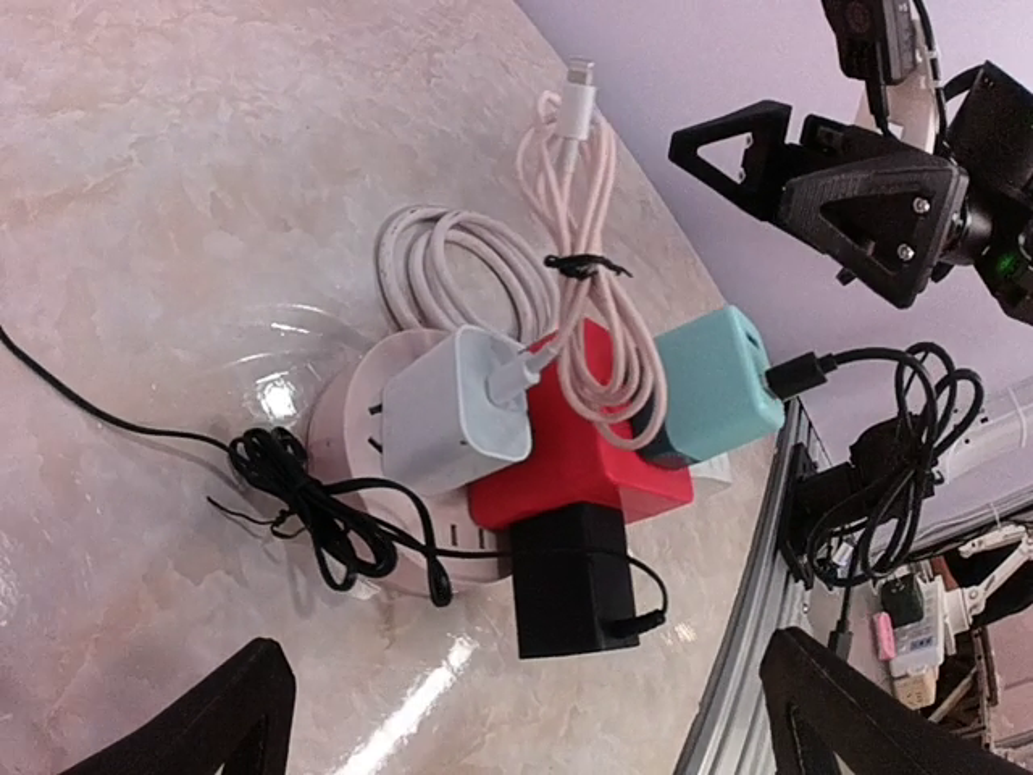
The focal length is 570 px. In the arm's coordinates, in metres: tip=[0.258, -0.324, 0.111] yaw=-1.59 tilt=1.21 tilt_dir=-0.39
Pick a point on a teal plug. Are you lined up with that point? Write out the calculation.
Teal plug: pixel (722, 407)
Going straight down, the gripper lands at: (300, 686)
Offset right in the image ~ 0.066 m
Offset up in the image ~ 0.075 m
Image right, in the arm's axes = (cos(yaw), sin(yaw)) = (cos(-1.59), sin(-1.59)) = (-0.019, -1.000)
Image up, in the arm's axes = (-sin(yaw), cos(yaw)) = (1.000, -0.019)
Move = offset right * image right + offset up * image up = 0.066 * (-0.019, -1.000) + 0.075 * (1.000, -0.019) = (0.074, -0.067) m
New position = tip + move = (0.258, -0.324) + (0.074, -0.067) = (0.332, -0.391) m
Distance to move = sqrt(0.074**2 + (-0.067)**2) = 0.100 m
Lined up (within 0.02 m)? 0.100 >= 0.02, so no
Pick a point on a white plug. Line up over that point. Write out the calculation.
White plug: pixel (449, 436)
Going straight down, the gripper lands at: (300, 686)
Offset right in the image ~ 0.008 m
Offset up in the image ~ 0.068 m
Image right, in the arm's axes = (cos(yaw), sin(yaw)) = (cos(-1.59), sin(-1.59)) = (-0.019, -1.000)
Image up, in the arm's axes = (-sin(yaw), cos(yaw)) = (1.000, -0.019)
Move = offset right * image right + offset up * image up = 0.008 * (-0.019, -1.000) + 0.068 * (1.000, -0.019) = (0.068, -0.009) m
New position = tip + move = (0.258, -0.324) + (0.068, -0.009) = (0.326, -0.333) m
Distance to move = sqrt(0.068**2 + (-0.009)**2) = 0.069 m
Already lined up (within 0.02 m)? 0.069 >= 0.02, so no
